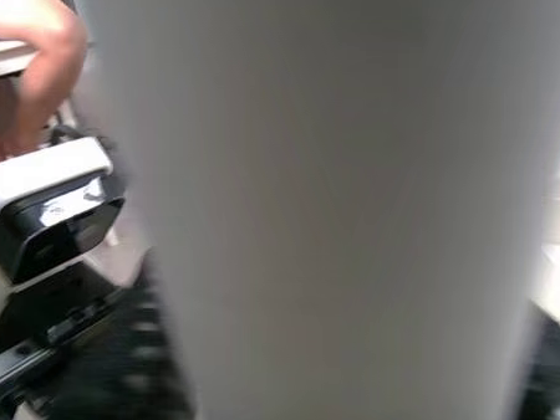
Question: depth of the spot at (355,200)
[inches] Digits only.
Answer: 1.9

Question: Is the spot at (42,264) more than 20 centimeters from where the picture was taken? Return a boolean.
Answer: False

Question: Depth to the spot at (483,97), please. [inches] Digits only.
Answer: 1.7

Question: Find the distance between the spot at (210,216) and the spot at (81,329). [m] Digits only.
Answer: 0.135

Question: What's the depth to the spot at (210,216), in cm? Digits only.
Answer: 5.4

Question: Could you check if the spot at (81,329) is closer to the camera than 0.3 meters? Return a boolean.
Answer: True

